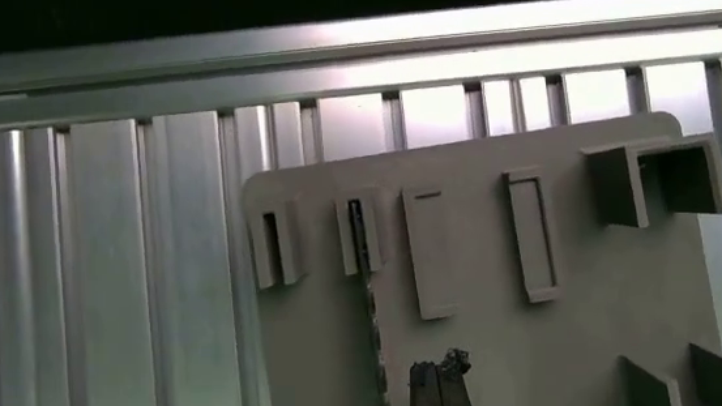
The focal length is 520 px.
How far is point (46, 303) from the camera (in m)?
0.238
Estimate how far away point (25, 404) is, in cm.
23.6
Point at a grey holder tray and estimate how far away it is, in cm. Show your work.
Location: (539, 252)
Edges: (266, 351), (707, 285)
Apparent size = √((707 − 266)² + (351 − 285)²) = 446 px
Physical size ≈ 20.6 cm
Depth = focal length × physical size / apparent size = 520 × 20.6 / 446 = 24.0 cm
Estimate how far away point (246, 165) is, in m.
0.243
